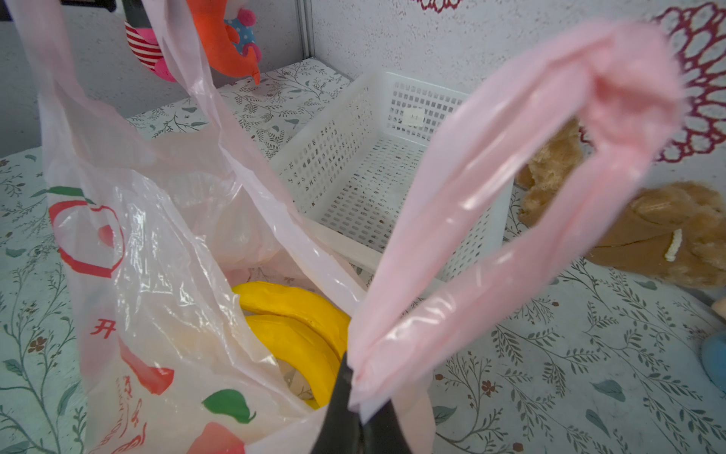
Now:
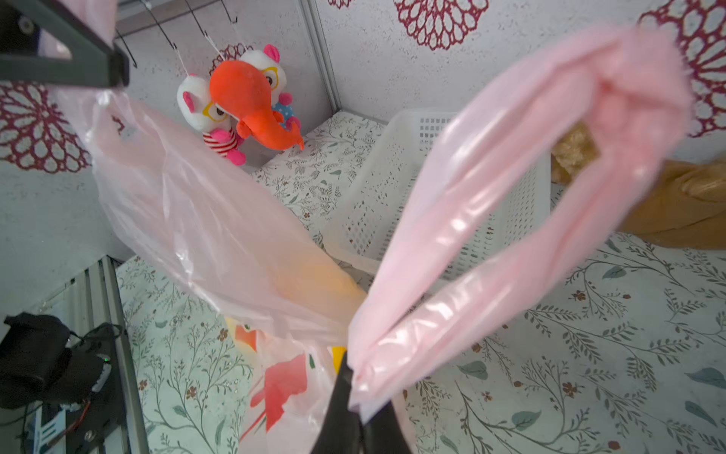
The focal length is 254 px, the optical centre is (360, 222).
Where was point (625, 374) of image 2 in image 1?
[540, 378]
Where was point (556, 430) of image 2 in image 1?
[467, 428]
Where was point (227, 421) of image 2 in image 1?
[81, 386]
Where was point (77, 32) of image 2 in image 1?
moved
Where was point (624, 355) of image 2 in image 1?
[543, 359]
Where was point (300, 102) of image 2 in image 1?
[266, 31]
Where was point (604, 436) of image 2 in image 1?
[510, 437]
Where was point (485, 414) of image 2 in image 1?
hidden
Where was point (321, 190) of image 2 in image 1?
[270, 136]
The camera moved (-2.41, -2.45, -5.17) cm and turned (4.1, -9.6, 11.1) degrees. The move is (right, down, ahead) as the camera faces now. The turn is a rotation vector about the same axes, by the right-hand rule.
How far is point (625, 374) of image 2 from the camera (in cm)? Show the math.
Same point in image 1: (540, 378)
Lens distortion: small, but non-square pixels can throw off triangulation
Depth by eye ~ 27.8 cm
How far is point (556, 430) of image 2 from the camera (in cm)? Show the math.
Same point in image 1: (467, 428)
Lens distortion: small, but non-square pixels can throw off triangulation
Depth by eye ~ 26.4 cm
